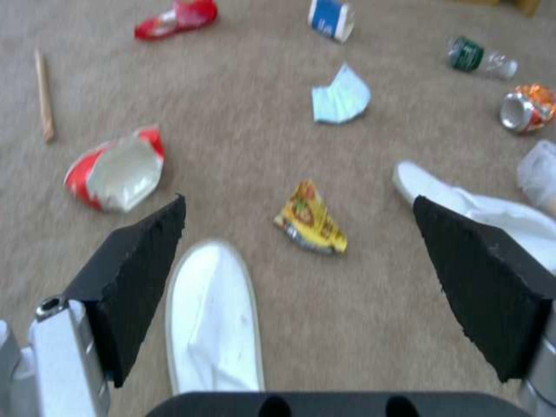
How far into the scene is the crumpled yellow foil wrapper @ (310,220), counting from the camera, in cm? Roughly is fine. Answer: roughly 42 centimeters
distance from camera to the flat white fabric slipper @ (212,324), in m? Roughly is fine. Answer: roughly 0.32 meters
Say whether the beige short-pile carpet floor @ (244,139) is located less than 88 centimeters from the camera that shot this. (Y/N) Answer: Y
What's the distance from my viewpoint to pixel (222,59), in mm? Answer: roughly 672 millimeters
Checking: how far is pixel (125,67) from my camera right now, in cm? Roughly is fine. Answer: roughly 63 centimeters
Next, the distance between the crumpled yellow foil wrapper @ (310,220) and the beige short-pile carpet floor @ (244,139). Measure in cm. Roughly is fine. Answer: roughly 19 centimeters
